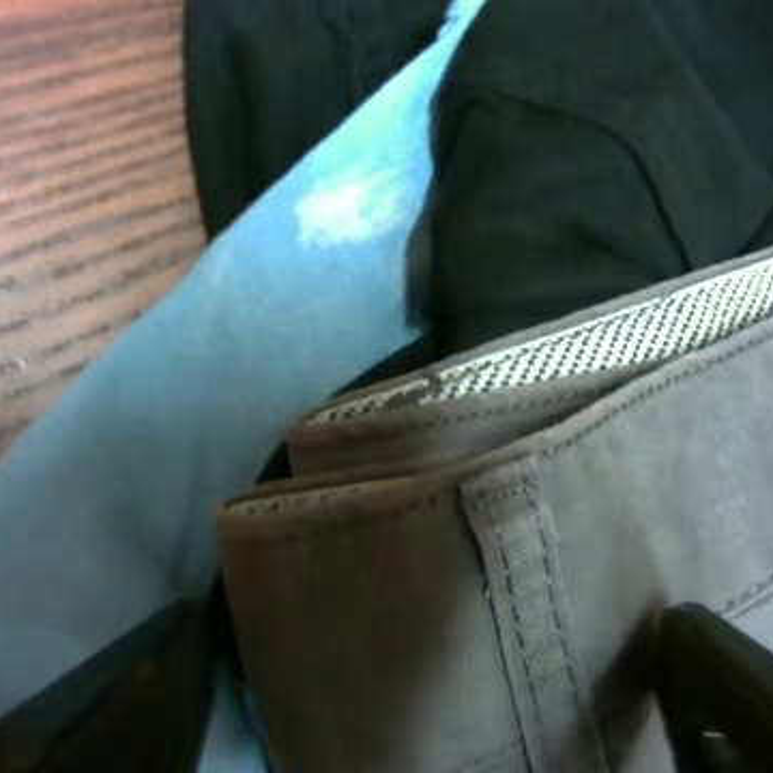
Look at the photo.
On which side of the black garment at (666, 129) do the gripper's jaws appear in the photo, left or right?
Left.
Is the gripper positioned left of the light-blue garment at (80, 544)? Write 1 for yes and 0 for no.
0
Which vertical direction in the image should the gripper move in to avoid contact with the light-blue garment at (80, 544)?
Down.
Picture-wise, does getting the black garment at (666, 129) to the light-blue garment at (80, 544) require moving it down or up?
Down.
